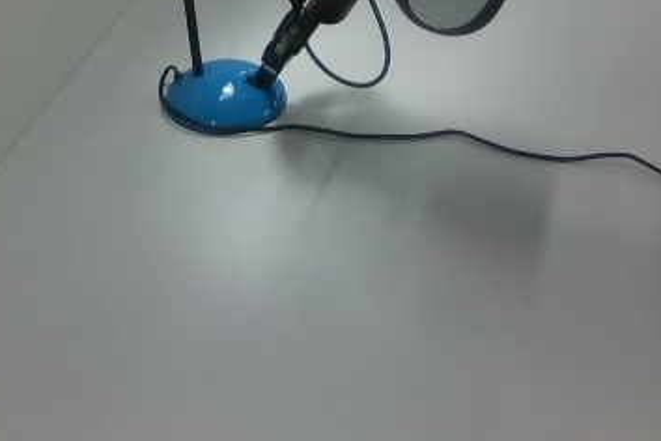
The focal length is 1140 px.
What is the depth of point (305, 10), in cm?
116.3
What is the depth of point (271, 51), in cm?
118.2
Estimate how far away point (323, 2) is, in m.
1.15
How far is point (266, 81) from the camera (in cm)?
126.6
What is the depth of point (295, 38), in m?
1.18
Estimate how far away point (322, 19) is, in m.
1.17
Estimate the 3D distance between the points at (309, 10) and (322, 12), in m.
0.01
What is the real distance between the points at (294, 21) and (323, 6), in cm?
3.8
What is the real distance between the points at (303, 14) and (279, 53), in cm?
4.8
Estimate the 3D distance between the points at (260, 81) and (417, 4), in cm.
29.2
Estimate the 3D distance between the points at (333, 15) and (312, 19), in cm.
2.1
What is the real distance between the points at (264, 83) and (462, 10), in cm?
31.6
